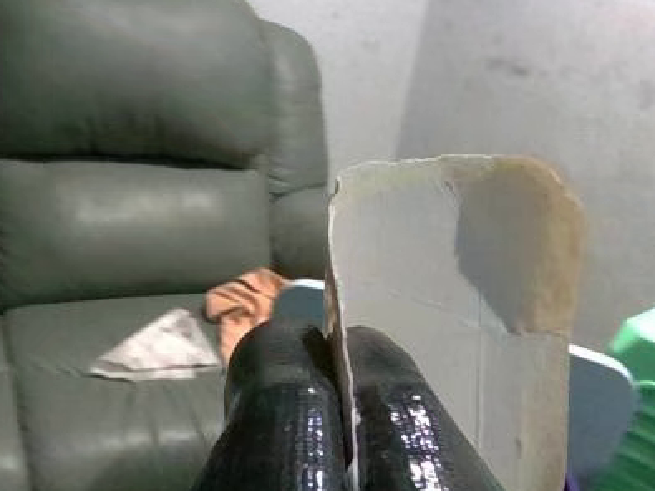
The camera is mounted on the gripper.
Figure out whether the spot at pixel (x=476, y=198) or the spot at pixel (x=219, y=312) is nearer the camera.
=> the spot at pixel (x=476, y=198)
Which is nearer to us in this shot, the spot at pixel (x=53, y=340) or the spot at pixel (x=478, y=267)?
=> the spot at pixel (x=478, y=267)
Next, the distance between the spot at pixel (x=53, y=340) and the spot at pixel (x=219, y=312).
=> 10.0 in
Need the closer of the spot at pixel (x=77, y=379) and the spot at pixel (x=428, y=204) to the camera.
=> the spot at pixel (x=428, y=204)
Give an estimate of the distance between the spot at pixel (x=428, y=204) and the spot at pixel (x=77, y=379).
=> 31.7 in
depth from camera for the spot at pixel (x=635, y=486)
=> 35.4 in
